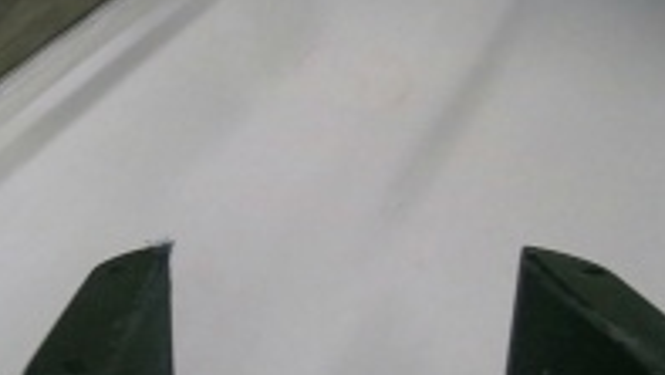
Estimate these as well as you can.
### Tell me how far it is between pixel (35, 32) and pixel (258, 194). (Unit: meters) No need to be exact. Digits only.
0.09

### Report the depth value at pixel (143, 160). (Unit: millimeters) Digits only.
220

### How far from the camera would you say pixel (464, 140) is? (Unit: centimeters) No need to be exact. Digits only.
25

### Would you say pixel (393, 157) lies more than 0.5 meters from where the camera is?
No.

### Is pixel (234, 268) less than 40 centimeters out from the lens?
Yes.

